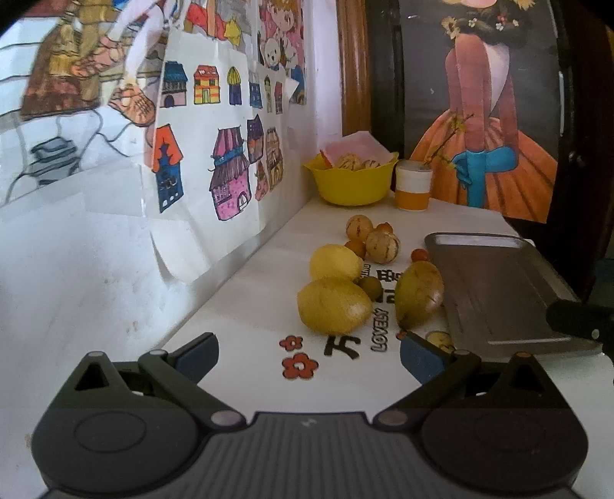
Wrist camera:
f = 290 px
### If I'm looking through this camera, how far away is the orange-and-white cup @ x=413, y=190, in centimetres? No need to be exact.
I'd estimate 56 centimetres.

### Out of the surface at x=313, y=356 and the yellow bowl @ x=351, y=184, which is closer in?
The surface at x=313, y=356 is in front.

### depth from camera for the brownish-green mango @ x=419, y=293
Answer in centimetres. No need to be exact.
I'd estimate 25 centimetres.

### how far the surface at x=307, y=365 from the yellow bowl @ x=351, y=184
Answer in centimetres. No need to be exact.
Around 42 centimetres.

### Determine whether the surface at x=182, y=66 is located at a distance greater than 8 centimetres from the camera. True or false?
True.

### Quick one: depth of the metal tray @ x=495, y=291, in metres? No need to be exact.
I'd estimate 0.31 metres.

